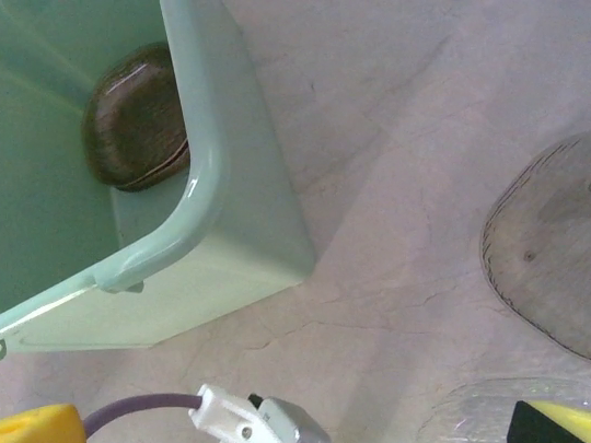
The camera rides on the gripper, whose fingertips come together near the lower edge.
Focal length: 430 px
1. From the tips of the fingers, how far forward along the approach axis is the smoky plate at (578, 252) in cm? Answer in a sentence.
Projected onto the approach axis, the distance from the fingertips to the smoky plate at (578, 252) comes to 19.5 cm.
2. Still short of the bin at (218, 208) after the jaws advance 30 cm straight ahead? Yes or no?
No
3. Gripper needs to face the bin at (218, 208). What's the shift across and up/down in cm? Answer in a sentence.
Getting the TCP in line with the bin at (218, 208) takes 3.3 cm left and 1.2 cm up.
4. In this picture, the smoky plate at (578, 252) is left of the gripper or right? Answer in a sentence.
Aligning the TCP with the smoky plate at (578, 252) requires a shift to the right.
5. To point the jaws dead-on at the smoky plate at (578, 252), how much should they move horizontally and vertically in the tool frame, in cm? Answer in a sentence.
The in-plane displacement from the gripper axis to the smoky plate at (578, 252) amounts to 19.3 cm right and 4.7 cm down.
